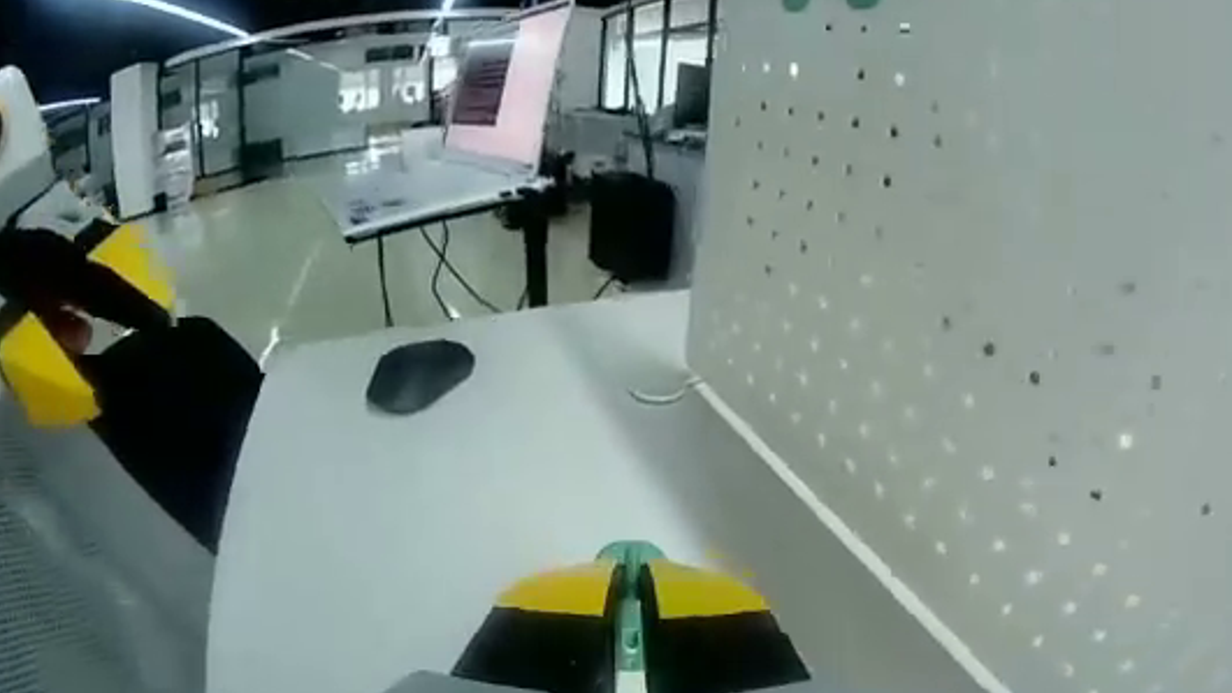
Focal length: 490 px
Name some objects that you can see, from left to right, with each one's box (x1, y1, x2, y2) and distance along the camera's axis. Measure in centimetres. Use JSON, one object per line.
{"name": "white standing desk", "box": [304, 127, 552, 308], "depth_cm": 61.8}
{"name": "black computer mouse", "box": [367, 338, 476, 415], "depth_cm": 37.2}
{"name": "black monitor", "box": [673, 63, 710, 127], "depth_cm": 254.9}

